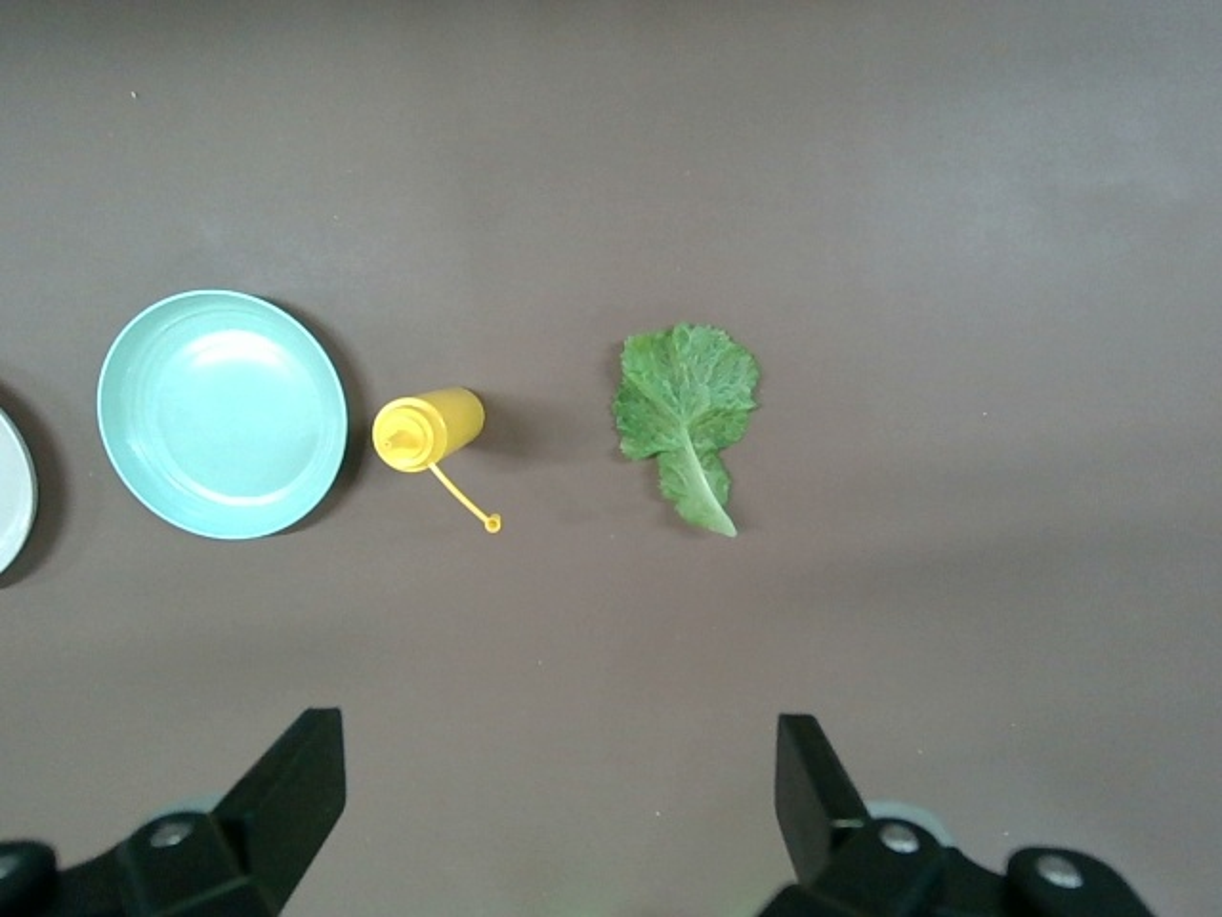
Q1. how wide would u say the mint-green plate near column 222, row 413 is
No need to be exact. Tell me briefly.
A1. 0.20 m, roughly.

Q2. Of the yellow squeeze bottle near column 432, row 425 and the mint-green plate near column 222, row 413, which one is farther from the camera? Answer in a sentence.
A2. I think the mint-green plate.

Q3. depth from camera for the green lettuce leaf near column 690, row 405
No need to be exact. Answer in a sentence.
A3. I'd estimate 0.59 m.

